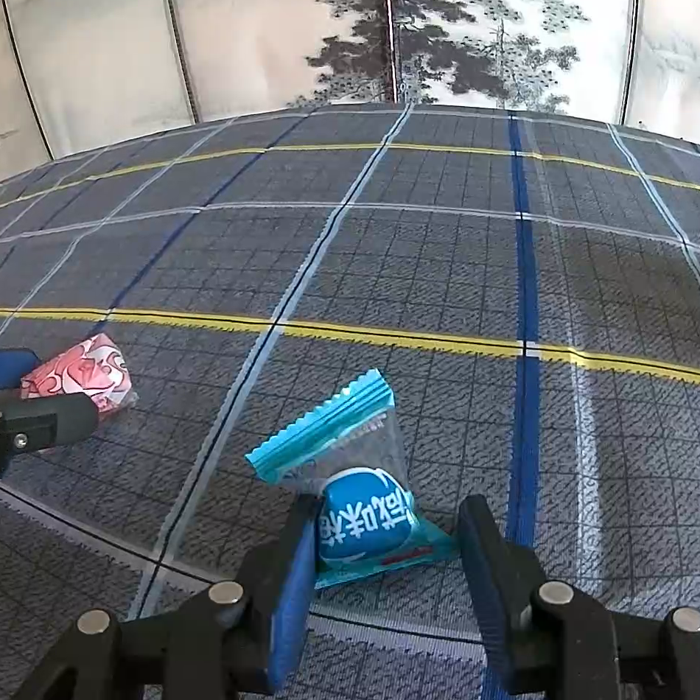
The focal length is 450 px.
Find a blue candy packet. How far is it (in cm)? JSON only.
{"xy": [342, 454], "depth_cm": 11.5}
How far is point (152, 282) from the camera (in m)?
0.219
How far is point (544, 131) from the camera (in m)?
0.344
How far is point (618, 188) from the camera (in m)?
0.267
